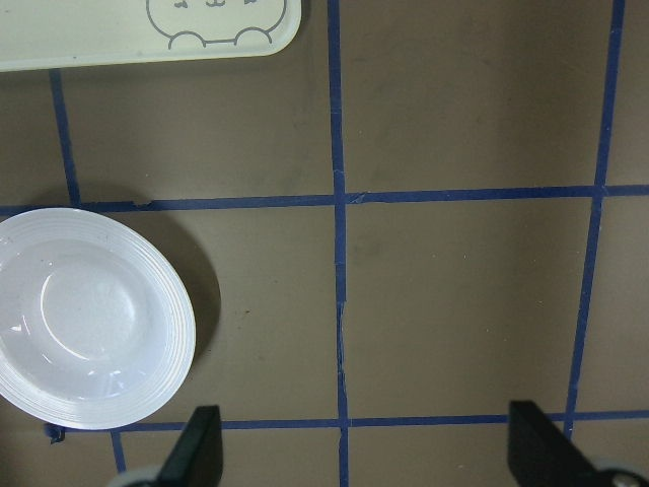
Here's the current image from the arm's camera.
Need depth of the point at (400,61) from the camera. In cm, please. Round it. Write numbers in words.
Forty centimetres
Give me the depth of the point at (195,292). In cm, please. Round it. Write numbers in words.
Forty-six centimetres
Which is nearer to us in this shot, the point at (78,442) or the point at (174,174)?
The point at (174,174)
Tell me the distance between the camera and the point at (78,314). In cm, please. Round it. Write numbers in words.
Forty-six centimetres
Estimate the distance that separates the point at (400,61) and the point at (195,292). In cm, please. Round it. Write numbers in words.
Twenty-nine centimetres
